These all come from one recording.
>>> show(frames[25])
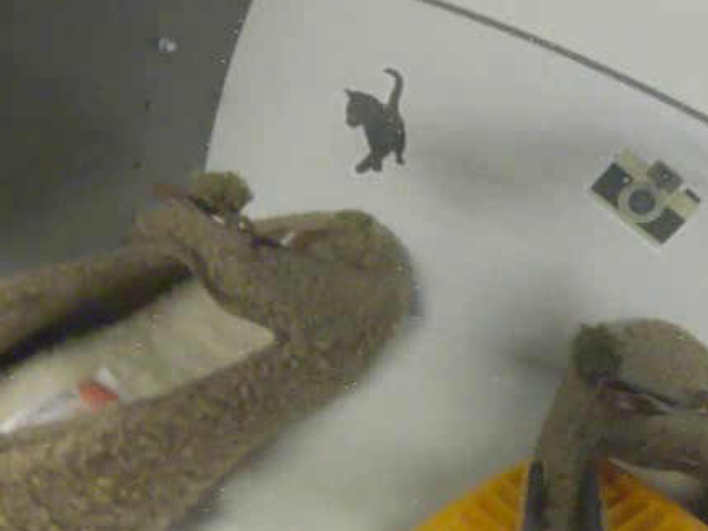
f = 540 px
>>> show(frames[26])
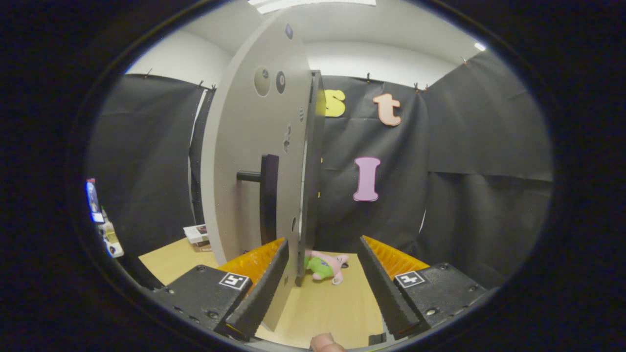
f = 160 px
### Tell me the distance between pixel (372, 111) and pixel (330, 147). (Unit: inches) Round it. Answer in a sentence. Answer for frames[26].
As the crow flies, pixel (372, 111) to pixel (330, 147) is 17 inches.

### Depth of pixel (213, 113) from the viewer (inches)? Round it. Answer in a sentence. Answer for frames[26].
In camera coordinates, pixel (213, 113) has a depth of 4 inches.

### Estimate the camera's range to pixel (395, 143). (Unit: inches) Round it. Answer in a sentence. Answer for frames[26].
The depth of pixel (395, 143) is 37 inches.

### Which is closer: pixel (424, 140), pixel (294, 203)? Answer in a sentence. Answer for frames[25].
Weighing pixel (424, 140) against pixel (294, 203) for camera distance, the nearer is pixel (424, 140).

